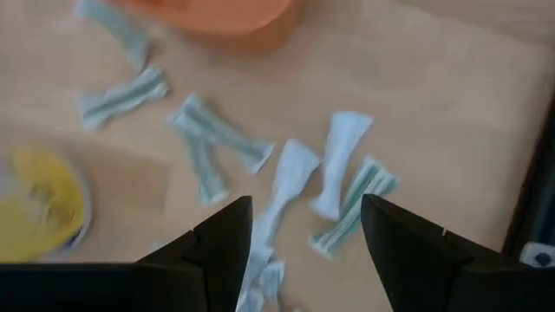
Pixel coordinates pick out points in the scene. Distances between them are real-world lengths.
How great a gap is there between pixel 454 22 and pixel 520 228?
163 millimetres

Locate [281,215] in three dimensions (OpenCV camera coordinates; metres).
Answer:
(0.002, 0.050, 0.245)

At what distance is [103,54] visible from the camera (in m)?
0.269

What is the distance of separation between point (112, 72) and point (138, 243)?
0.167 m

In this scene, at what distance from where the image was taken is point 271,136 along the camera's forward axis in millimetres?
244

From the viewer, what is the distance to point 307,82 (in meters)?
0.237

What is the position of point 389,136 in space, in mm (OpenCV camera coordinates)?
(90, -17, 227)

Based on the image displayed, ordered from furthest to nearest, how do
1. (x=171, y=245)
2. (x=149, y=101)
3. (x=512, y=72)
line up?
1. (x=149, y=101)
2. (x=512, y=72)
3. (x=171, y=245)

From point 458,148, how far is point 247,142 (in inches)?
6.71

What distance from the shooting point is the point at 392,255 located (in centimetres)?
8.1

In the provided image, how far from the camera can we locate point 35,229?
0.701ft

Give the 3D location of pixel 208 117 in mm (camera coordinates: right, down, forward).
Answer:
(-62, -36, 249)

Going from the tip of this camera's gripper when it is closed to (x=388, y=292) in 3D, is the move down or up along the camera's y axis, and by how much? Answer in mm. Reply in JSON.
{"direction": "down", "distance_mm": 23}

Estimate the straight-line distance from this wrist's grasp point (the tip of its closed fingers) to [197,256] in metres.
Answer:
0.056

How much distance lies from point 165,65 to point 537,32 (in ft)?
0.984

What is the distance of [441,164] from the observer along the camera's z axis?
0.221 m

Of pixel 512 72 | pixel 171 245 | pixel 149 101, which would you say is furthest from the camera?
pixel 149 101

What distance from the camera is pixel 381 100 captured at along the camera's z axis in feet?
0.746

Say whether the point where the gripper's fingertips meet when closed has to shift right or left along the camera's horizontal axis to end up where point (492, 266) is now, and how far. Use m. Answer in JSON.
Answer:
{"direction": "right", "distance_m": 0.032}

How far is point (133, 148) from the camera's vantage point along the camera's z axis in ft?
0.876

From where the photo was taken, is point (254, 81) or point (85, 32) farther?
point (85, 32)

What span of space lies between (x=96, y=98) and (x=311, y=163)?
21.8 centimetres

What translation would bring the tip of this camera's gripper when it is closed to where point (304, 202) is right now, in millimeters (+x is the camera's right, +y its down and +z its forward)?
(12, 20, 132)

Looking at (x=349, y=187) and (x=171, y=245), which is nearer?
(x=171, y=245)

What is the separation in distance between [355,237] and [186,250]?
0.197 meters

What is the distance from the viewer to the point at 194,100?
0.828ft
